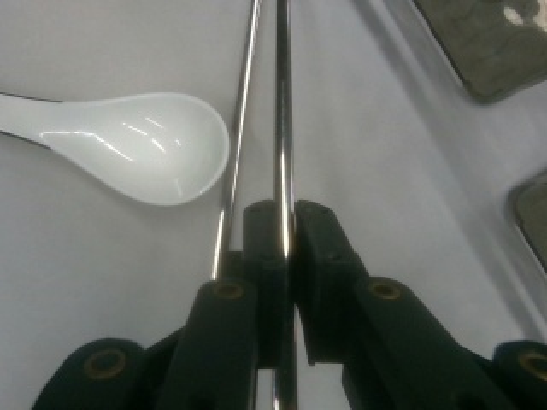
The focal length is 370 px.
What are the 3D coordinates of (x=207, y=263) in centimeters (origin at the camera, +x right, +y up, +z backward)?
(-2.7, -2.4, -15.1)

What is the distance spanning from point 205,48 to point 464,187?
12.7cm

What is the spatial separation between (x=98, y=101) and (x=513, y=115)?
17.9 centimetres

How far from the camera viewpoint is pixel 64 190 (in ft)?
0.47

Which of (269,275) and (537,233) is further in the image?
(537,233)

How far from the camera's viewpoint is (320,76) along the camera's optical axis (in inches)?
6.37

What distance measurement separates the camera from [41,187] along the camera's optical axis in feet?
0.47

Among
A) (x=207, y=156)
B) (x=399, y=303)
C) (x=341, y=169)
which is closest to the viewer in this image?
(x=399, y=303)

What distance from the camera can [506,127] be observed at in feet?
0.57

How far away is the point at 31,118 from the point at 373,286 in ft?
0.44

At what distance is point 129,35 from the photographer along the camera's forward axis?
0.496ft

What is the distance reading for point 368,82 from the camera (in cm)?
16.5

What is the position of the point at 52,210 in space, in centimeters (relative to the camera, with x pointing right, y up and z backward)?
(-8.8, -0.2, -14.3)

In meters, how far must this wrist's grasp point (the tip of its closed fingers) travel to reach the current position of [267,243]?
0.04

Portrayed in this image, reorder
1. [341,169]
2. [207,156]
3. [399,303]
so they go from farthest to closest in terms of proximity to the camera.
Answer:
[341,169] → [207,156] → [399,303]

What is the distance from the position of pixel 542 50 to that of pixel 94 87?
0.540ft

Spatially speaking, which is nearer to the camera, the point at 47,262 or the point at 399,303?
the point at 399,303

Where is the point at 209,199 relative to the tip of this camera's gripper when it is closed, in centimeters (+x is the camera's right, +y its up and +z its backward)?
(-2.9, 0.9, -4.0)

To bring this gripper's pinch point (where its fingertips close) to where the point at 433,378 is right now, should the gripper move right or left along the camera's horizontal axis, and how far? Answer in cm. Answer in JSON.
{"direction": "right", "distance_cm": 1.8}

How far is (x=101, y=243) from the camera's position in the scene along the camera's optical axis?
0.14 meters

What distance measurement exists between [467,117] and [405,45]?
0.04 metres

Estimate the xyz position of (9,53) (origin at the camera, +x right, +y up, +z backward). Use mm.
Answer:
(-107, 61, -144)

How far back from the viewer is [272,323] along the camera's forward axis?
7.1cm

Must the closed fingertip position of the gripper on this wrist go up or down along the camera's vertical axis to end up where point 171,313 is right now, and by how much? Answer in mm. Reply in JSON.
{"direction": "down", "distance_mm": 37}

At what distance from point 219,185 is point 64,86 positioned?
2.96 inches

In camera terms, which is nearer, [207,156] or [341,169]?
[207,156]

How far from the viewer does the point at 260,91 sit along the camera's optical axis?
0.16 metres
